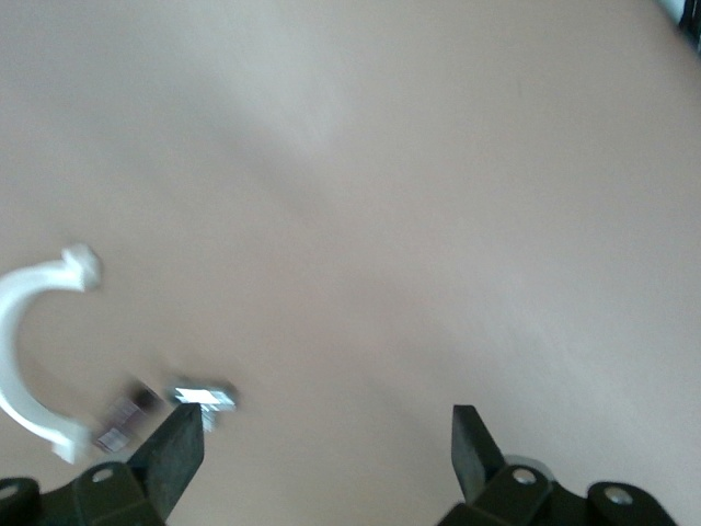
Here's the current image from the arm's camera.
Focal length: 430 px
### fingertips to the white clip at [8, 356], forward component along the gripper's axis only, in inches? Just the number.
9.4

### In this wrist-cam shot, is the white clip at [8, 356] right of the fingers? Write 1 for yes and 0 for no.
0

